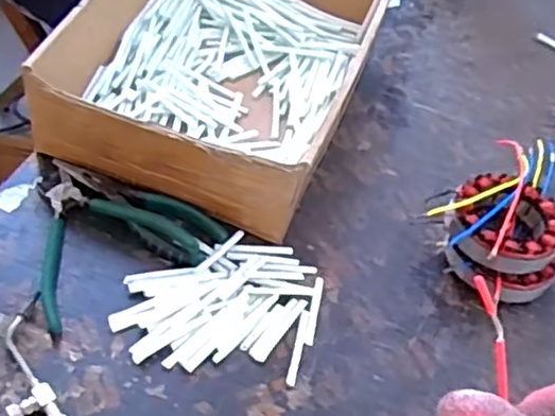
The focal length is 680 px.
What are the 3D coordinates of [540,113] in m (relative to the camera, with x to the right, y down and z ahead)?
(0.273, -0.098, 0.754)

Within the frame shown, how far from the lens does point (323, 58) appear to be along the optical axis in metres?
0.705

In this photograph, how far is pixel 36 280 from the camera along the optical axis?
50.0 cm

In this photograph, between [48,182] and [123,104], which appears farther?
[123,104]

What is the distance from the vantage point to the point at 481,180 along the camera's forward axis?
1.895ft

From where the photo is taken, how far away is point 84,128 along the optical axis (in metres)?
0.562

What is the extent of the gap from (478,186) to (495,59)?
290 mm

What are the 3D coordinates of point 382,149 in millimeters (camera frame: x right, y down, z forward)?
(100, -56, 673)

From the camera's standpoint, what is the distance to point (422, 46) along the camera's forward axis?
80.5 cm

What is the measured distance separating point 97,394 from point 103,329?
51 millimetres

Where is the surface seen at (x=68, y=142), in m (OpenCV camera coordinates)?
(-0.181, -0.057, 0.575)

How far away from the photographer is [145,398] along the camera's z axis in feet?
1.512

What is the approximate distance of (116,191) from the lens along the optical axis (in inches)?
22.12

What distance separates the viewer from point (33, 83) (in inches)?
20.81

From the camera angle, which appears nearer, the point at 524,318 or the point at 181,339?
the point at 181,339

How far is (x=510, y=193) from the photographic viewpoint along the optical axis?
57.5 cm

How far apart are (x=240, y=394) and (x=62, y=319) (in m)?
0.142

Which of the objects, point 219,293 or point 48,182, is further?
point 48,182

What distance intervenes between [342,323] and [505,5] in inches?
21.48

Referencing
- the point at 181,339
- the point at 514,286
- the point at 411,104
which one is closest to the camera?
the point at 181,339

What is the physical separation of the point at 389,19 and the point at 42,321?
546 millimetres

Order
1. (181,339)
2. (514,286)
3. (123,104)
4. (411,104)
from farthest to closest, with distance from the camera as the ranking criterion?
(411,104)
(123,104)
(514,286)
(181,339)

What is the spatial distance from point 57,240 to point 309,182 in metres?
0.229
